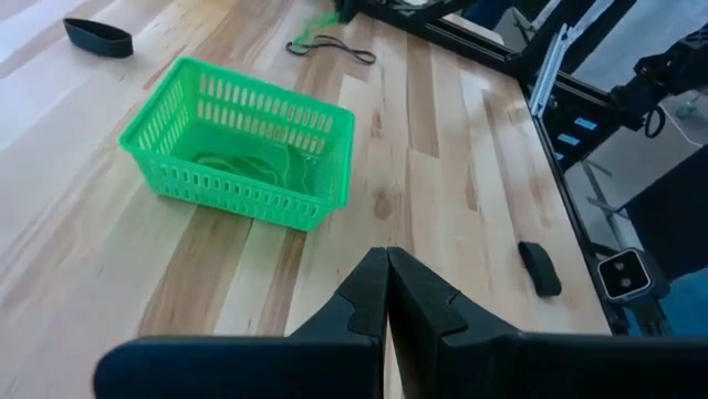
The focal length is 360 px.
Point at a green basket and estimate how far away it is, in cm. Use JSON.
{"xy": [237, 144], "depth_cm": 32.1}
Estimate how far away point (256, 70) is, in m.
0.40
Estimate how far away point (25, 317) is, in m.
0.20
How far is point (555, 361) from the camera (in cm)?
3.5
